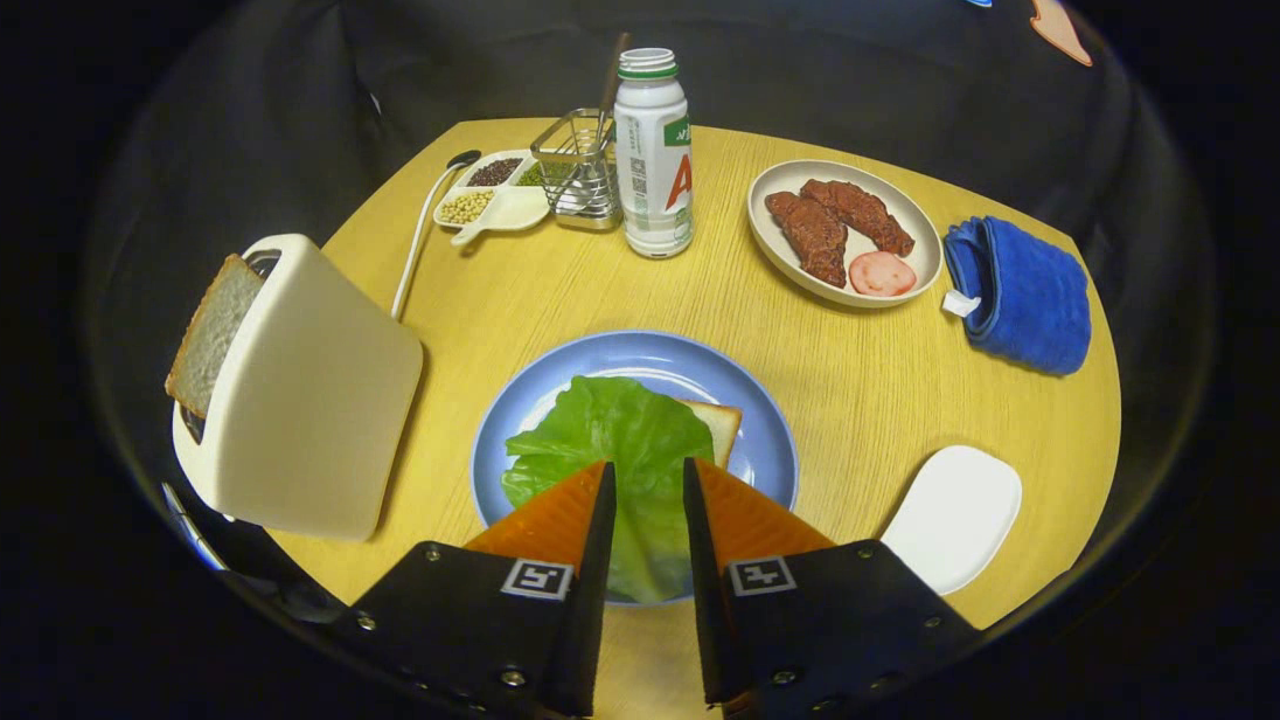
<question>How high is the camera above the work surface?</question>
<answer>0.262 meters.</answer>
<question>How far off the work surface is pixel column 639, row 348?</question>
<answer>0.024 meters.</answer>
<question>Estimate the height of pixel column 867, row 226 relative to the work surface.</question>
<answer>0.023 meters.</answer>
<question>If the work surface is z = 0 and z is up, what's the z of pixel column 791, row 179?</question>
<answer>0.020 meters.</answer>
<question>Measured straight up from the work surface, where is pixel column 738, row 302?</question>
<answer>0.000 meters.</answer>
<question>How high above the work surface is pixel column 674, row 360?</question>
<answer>0.019 meters.</answer>
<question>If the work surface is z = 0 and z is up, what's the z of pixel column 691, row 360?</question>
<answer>0.023 meters.</answer>
